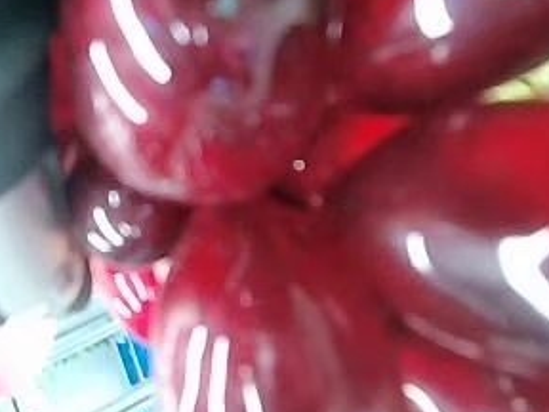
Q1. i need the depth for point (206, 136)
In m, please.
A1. 0.063

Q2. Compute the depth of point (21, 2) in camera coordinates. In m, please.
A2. 0.053

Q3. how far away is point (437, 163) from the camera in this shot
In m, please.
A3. 0.062

